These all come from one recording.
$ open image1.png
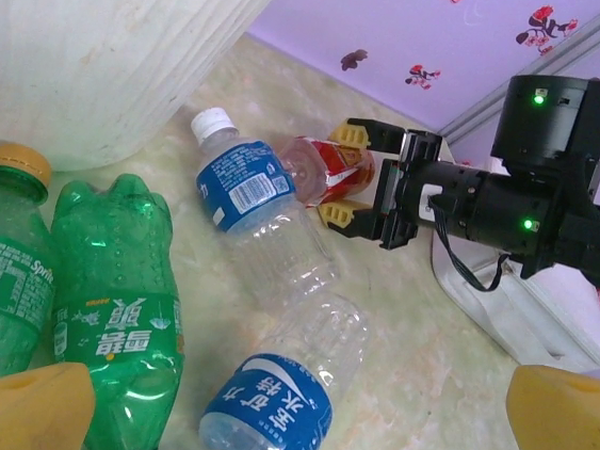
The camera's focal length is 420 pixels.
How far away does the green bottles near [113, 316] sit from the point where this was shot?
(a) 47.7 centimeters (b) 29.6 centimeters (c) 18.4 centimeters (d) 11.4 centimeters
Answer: c
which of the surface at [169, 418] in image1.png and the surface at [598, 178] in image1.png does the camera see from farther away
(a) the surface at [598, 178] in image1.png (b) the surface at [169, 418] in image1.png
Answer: a
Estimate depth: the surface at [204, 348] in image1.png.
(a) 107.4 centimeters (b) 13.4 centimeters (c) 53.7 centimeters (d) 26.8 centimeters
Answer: d
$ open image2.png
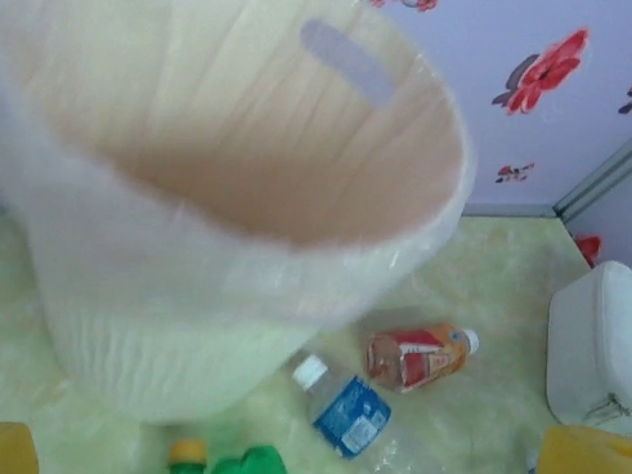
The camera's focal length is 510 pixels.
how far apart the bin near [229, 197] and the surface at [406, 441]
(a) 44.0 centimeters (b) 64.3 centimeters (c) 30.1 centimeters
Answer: c
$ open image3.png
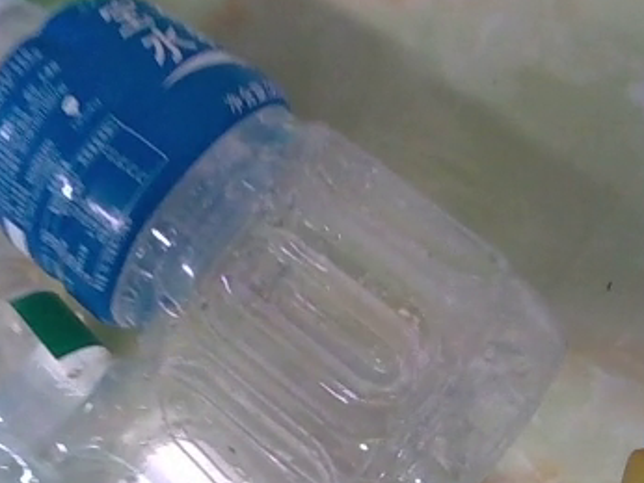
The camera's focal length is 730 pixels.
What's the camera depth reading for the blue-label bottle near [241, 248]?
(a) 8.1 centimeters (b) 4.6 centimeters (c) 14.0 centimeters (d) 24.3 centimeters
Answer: c
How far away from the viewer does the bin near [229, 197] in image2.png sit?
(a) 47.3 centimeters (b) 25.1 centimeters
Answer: a
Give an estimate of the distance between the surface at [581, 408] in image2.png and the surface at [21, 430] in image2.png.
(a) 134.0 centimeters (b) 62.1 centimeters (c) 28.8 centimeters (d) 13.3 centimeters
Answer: b
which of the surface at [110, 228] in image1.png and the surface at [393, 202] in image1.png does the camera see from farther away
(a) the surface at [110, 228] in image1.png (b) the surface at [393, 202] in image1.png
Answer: b
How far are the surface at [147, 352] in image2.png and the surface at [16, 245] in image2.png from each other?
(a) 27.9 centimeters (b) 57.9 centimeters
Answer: a
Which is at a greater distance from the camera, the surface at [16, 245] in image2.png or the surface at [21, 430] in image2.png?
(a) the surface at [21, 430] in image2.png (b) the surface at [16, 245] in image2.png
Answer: b
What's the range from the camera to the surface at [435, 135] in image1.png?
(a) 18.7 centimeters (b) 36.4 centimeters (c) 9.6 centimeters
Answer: b
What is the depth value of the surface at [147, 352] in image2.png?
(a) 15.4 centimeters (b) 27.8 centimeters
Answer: b
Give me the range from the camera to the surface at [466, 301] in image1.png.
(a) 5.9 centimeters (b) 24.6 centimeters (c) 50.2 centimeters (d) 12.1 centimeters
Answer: c
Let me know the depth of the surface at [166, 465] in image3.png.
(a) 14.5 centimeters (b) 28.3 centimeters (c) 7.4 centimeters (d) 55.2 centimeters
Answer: a
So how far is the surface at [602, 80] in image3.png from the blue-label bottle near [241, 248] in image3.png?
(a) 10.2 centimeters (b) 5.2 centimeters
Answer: a
